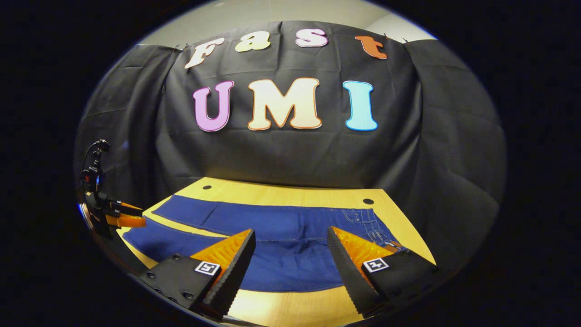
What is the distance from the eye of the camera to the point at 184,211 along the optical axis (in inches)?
17.03

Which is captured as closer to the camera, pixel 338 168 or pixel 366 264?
pixel 366 264

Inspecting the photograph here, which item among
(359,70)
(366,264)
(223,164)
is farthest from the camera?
(223,164)

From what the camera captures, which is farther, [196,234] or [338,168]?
[338,168]

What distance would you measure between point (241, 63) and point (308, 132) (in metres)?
0.543

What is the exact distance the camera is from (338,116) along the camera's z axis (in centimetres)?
56.9

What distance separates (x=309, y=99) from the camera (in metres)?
0.561

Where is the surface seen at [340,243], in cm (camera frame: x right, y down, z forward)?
(4.4, 7.7, 10.8)

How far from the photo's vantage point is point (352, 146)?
0.599 meters

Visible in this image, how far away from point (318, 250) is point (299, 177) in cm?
40.5

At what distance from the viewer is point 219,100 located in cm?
58.5

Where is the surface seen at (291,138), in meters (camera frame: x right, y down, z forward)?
(0.000, -0.143, 0.624)

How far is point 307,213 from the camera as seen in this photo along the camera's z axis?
1.603ft

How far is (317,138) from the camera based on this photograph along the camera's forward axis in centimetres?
61.0

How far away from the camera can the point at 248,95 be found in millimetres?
579

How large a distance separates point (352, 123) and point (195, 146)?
0.791 metres

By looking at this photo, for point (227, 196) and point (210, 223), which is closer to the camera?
point (210, 223)

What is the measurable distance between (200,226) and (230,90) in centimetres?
68.2

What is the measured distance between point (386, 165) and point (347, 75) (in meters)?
0.527

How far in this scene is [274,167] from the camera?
681mm

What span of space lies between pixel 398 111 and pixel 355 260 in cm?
75.1

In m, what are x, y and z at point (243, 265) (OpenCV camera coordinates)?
(-0.039, 0.090, 0.088)

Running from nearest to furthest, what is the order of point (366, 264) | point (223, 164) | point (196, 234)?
point (366, 264) → point (196, 234) → point (223, 164)
